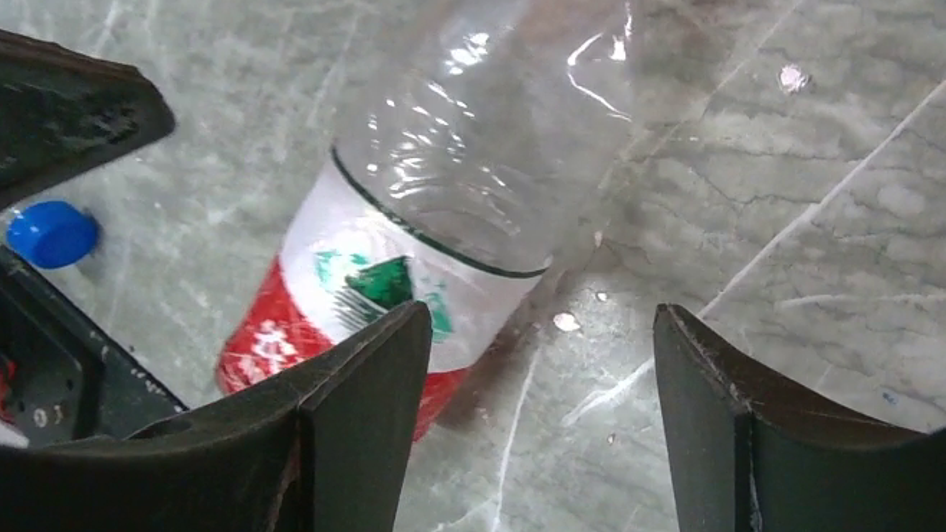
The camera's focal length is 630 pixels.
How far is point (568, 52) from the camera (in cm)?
14.8
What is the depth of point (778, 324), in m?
0.17
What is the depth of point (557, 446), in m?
0.20
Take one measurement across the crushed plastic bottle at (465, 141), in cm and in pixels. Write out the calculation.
Actual span ≈ 6.4 cm
Endpoints: (374, 83), (577, 214)
Apparent span = √((577 − 374)² + (214 − 83)²) = 242 px
